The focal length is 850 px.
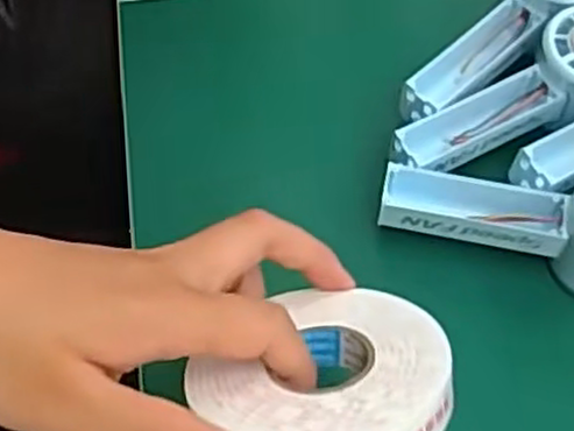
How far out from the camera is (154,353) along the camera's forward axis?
311 mm

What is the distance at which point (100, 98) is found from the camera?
2.380 feet

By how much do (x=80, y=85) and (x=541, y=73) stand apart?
0.404 meters

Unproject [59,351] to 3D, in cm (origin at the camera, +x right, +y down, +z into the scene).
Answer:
(-7.8, 4.7, 29.4)

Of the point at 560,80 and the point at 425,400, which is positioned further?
the point at 560,80

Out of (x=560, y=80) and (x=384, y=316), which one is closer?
(x=384, y=316)

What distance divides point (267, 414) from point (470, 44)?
0.300 metres

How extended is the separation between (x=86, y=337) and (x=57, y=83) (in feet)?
1.543

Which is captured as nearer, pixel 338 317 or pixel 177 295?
pixel 177 295

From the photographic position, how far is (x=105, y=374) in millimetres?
298

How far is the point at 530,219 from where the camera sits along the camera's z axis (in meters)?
0.453

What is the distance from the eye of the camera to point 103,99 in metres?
0.726

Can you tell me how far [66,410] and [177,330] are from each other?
0.154 ft

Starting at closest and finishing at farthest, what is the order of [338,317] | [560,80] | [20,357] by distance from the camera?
[20,357] → [338,317] → [560,80]

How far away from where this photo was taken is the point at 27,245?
33.0 centimetres

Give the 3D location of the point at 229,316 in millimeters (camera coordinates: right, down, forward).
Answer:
(-21, 38, 319)

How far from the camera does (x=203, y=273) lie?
1.101 ft

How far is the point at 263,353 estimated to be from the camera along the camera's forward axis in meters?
0.326

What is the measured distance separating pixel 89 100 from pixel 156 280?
44.6 centimetres

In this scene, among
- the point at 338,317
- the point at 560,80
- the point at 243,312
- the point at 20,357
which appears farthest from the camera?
the point at 560,80

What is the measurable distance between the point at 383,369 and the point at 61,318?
0.394 feet

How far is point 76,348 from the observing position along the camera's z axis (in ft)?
0.972

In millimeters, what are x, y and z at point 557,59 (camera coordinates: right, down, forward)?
(150, -86, 468)
